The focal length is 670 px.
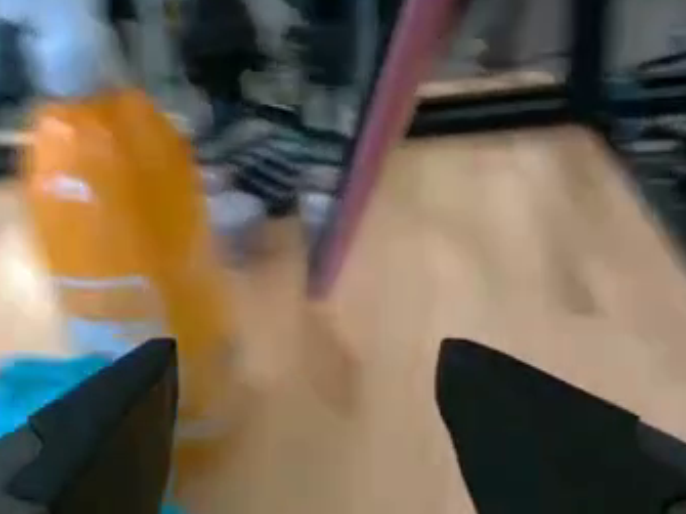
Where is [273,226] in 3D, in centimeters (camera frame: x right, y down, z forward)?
(-6.3, -2.7, 58.2)

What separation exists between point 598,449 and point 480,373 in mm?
24

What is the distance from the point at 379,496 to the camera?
1.071 feet

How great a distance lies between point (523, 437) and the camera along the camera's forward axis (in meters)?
0.09

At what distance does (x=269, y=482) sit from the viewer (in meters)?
0.33

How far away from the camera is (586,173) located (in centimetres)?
64.4

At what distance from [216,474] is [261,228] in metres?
0.27

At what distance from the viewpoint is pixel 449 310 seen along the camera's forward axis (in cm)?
45.9

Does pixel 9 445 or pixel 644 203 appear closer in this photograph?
pixel 9 445

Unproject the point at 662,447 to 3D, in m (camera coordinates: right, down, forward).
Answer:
(0.033, 0.020, 0.074)

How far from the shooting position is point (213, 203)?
52.2cm

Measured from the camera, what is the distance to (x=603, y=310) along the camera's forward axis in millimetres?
454

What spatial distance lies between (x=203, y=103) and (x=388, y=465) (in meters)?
0.47

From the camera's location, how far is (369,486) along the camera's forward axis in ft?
1.09

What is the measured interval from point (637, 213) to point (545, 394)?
52.7 cm

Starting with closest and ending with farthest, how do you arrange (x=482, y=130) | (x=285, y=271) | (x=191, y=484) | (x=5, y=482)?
(x=5, y=482) < (x=191, y=484) < (x=285, y=271) < (x=482, y=130)

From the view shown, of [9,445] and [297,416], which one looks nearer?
[9,445]

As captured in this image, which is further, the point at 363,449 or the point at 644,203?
the point at 644,203

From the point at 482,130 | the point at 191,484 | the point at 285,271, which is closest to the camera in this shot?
the point at 191,484

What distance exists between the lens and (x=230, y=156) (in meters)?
0.67

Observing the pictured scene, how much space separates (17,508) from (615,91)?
30.41 inches

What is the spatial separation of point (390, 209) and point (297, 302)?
0.16 metres

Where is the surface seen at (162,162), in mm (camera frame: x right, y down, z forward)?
(-72, -37, 255)
